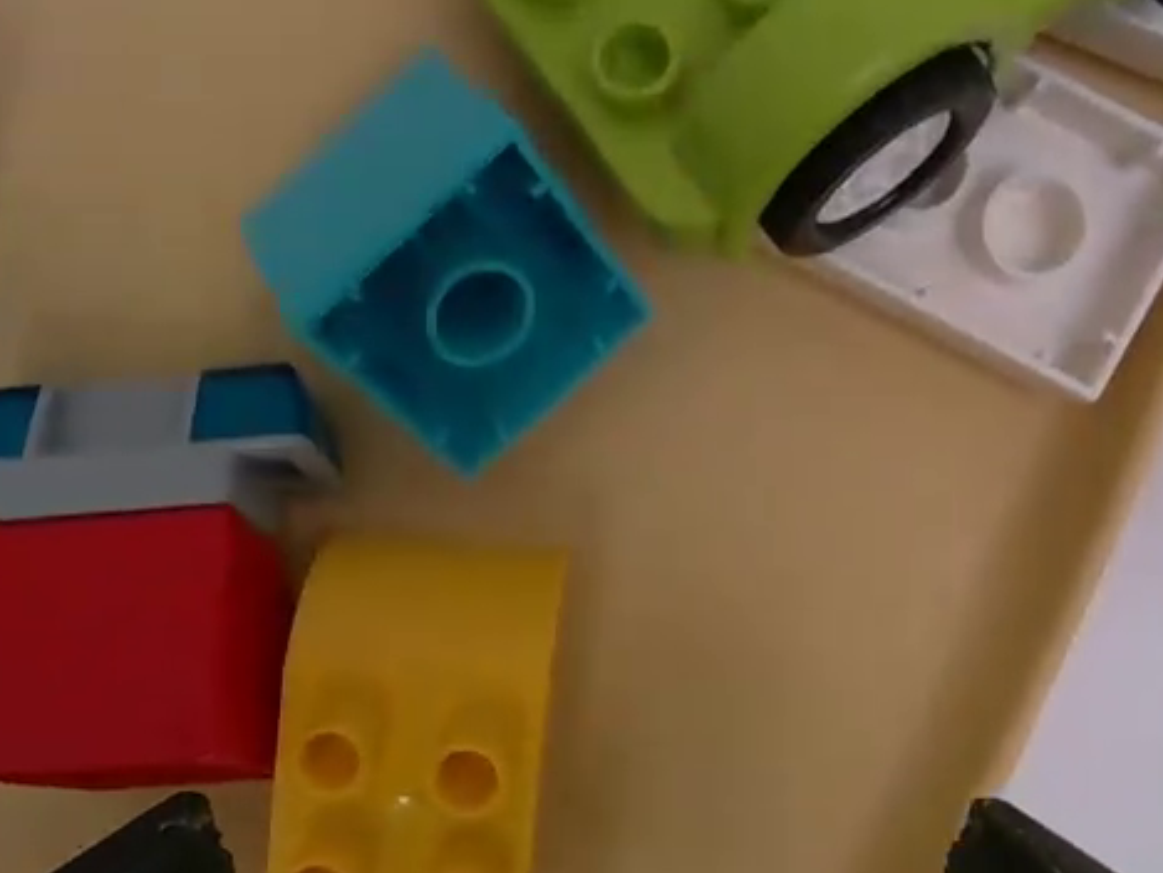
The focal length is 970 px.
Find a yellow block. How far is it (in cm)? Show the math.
Pixel: (415, 817)
Opposite edges: (280, 758), (538, 786)
Span in pixels = √((538 − 280)² + (786 − 758)²) = 260 px
True span ≈ 3.1 cm
Depth = focal length × true span ÷ span in pixels = 970 × 3.1 ÷ 260 = 11.6 cm
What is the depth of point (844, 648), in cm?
13.2
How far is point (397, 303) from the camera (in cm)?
11.1
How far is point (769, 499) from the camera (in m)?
0.132
